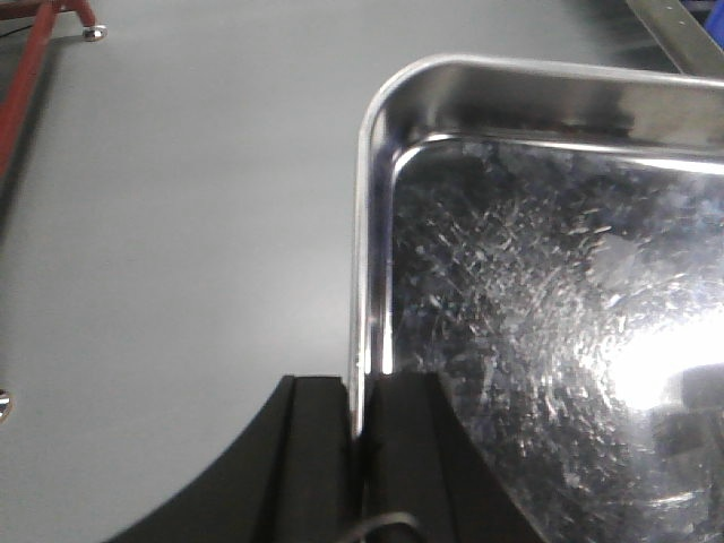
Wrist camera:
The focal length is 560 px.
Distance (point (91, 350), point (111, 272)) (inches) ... 11
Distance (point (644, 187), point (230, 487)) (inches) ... 8
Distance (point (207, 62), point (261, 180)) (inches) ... 22
